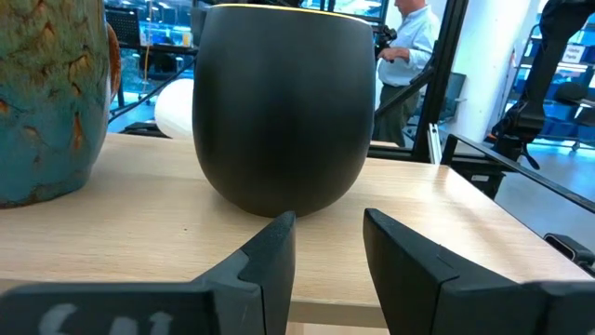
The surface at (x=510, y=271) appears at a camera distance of 159 mm.
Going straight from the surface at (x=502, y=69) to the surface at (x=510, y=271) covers 4761 mm.
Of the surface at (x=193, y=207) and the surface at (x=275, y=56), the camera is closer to the surface at (x=275, y=56).
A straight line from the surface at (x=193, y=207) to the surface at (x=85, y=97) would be 84 mm long.
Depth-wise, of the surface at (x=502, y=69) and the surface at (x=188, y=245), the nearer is the surface at (x=188, y=245).
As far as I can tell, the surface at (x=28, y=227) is 147 mm from the camera.
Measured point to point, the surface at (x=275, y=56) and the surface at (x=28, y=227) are 147 mm apart.
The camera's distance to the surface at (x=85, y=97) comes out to 161 mm.
